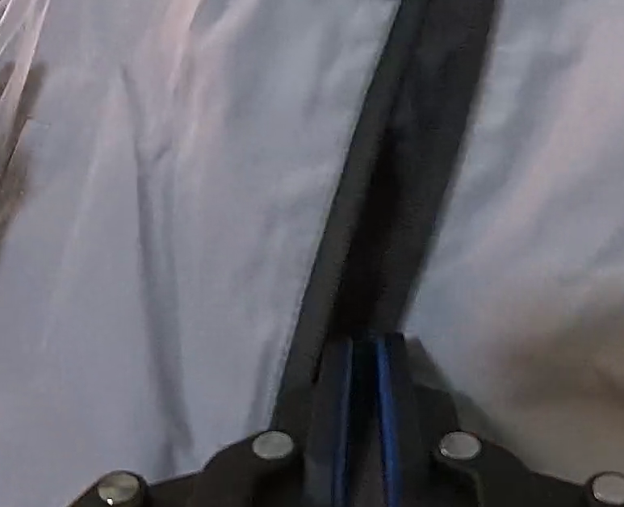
Depth comparison of the spot at pixel column 512, row 439 and the spot at pixel column 127, row 290: the farther is the spot at pixel column 127, row 290.
In camera coordinates, the spot at pixel column 437, row 111 has a depth of 111 mm.
The spot at pixel column 239, row 302 is at a depth of 129 mm.
The camera sees the spot at pixel column 517, row 341 at a depth of 95 mm.
distance from the spot at pixel column 127, row 290 to the spot at pixel column 512, row 439 is roughly 113 mm
The spot at pixel column 48, row 35 sits 194 mm from the camera.
The distance from the camera to the spot at pixel column 518, row 413 comes out to 95 mm.
